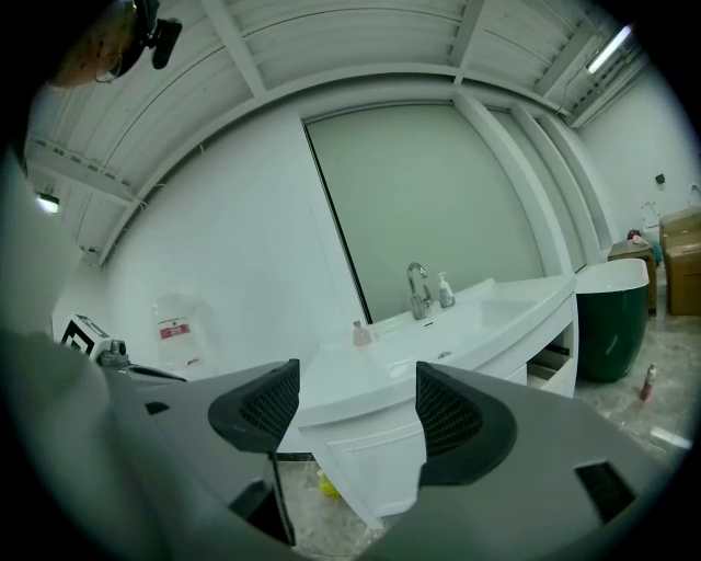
closer to camera: the spot at (409, 365) or the spot at (449, 262)? Format: JSON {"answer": "spot at (409, 365)"}
I'd like the distance from the camera to the spot at (456, 299). Use cm. Format: JSON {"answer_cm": 75.4}
closer one? the spot at (310, 235) / the spot at (379, 128)
Format: JSON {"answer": "spot at (310, 235)"}
How much farther than the spot at (428, 320) is the spot at (334, 279) from the camera? Use cm. Format: JSON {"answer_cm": 13.5}
What is the distance between the spot at (449, 262) and the spot at (334, 279), measured point to point? Use cm. Format: JSON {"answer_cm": 71.4}
dist the spot at (428, 320) to the spot at (409, 365)? Use cm. Format: JSON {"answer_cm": 21.9}
What's the distance between the spot at (310, 235) and the spot at (379, 128)? Use cm. Format: JSON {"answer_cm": 112.2}
